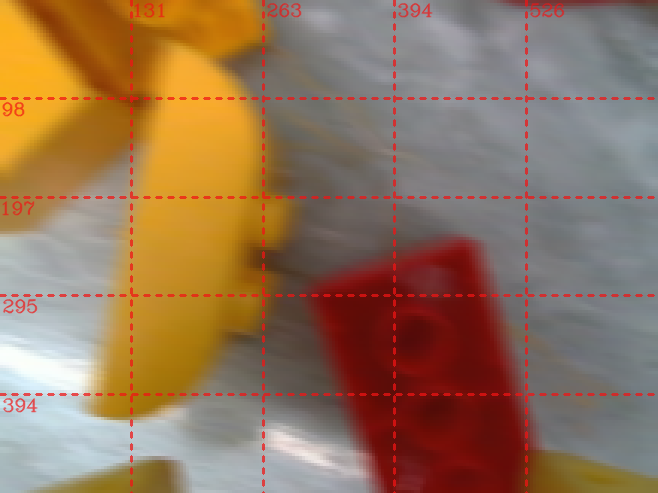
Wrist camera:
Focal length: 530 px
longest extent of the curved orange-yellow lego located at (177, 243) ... 6 cm.
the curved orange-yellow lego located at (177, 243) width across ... 2 cm.
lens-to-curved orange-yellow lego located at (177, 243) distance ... 8 cm.
